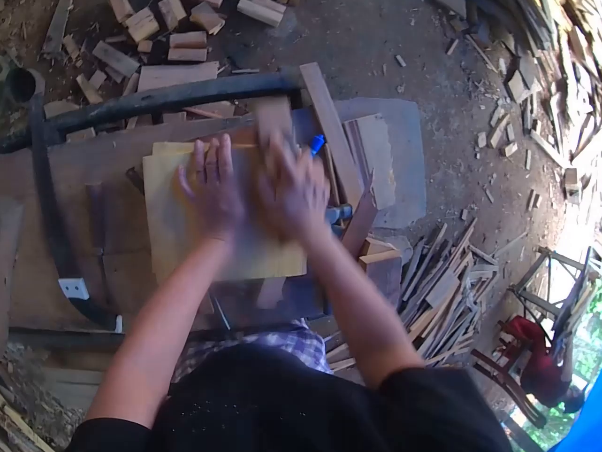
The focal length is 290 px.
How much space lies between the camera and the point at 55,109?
763 mm

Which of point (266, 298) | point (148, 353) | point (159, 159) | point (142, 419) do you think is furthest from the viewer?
point (266, 298)

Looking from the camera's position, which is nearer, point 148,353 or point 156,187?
point 148,353

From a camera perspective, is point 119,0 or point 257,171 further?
point 119,0

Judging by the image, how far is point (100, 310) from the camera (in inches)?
18.26

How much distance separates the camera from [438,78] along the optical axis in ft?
4.346

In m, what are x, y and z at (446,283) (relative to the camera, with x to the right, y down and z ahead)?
(0.879, 0.350, 1.564)

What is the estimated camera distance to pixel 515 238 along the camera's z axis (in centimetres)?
183.9

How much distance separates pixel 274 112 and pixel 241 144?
7.2cm

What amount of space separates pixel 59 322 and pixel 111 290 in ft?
0.660

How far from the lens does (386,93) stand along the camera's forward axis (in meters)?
1.251

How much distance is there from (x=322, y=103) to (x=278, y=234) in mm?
255

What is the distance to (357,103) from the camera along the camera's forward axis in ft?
1.772

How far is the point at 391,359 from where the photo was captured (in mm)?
311

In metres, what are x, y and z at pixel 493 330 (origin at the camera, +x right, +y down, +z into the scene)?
(1.765, 0.959, 2.062)

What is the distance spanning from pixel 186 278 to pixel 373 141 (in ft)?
1.383

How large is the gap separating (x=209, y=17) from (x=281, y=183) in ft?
3.161

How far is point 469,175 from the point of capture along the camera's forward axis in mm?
1534

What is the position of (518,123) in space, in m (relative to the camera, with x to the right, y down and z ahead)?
(1.634, -0.697, 1.580)

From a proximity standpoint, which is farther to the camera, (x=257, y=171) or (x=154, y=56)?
(x=154, y=56)

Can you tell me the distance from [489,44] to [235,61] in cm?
174.2

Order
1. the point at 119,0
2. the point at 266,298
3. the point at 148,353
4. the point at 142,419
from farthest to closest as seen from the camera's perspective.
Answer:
the point at 119,0 → the point at 266,298 → the point at 148,353 → the point at 142,419

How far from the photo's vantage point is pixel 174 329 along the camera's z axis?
279 millimetres
